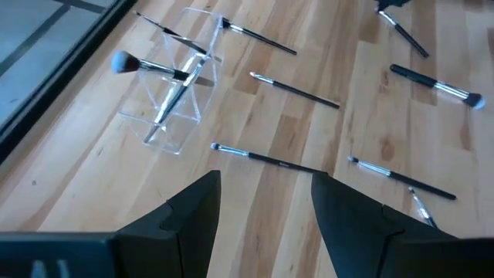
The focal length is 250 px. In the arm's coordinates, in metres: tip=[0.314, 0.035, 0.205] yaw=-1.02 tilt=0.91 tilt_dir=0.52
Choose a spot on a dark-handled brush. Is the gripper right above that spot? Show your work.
Dark-handled brush: pixel (472, 99)
Where the gripper would land: (252, 253)
Offset right in the image: about 0.332 m
Offset up in the image: about 0.207 m
Image right, in the arm's axes = (cos(yaw), sin(yaw)) = (cos(-1.02), sin(-1.02)) = (0.523, -0.852)
Image up, in the arm's axes = (-sin(yaw), cos(yaw)) = (0.852, 0.523)
Move = offset right * image right + offset up * image up = 0.332 * (0.523, -0.852) + 0.207 * (0.852, 0.523) = (0.350, -0.175) m
New position = tip + move = (0.314, 0.035) + (0.350, -0.175) = (0.664, -0.140) m
Length of the move = sqrt(0.350^2 + (-0.175)^2) = 0.391 m
Lined up (within 0.02 m)? 0.391 >= 0.02, so no
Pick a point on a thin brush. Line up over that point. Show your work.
Thin brush: pixel (228, 25)
Where the gripper would land: (252, 253)
Offset right in the image: about -0.038 m
Offset up in the image: about 0.361 m
Image right, in the arm's axes = (cos(yaw), sin(yaw)) = (cos(-1.02), sin(-1.02)) = (0.523, -0.852)
Image up, in the arm's axes = (-sin(yaw), cos(yaw)) = (0.852, 0.523)
Move = offset right * image right + offset up * image up = -0.038 * (0.523, -0.852) + 0.361 * (0.852, 0.523) = (0.288, 0.221) m
New position = tip + move = (0.314, 0.035) + (0.288, 0.221) = (0.602, 0.256) m
Length of the move = sqrt(0.288^2 + 0.221^2) = 0.363 m
Lined up to begin with (within 0.02 m)? 0.363 >= 0.02, so no
